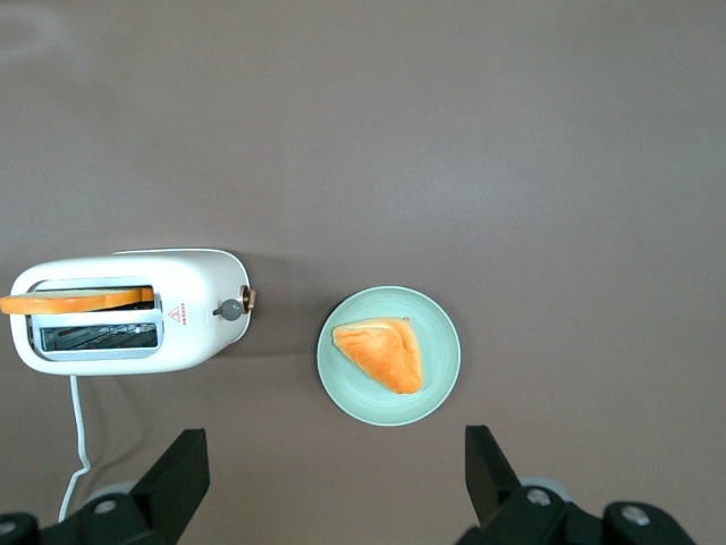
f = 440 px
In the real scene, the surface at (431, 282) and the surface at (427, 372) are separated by 13 cm, point to point.
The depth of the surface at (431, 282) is 62 cm.
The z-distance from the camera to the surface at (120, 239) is 62 cm.
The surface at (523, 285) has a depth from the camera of 62 cm.
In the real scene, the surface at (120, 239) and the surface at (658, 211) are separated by 77 cm, point to point.
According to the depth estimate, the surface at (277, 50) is 60 cm from the camera.
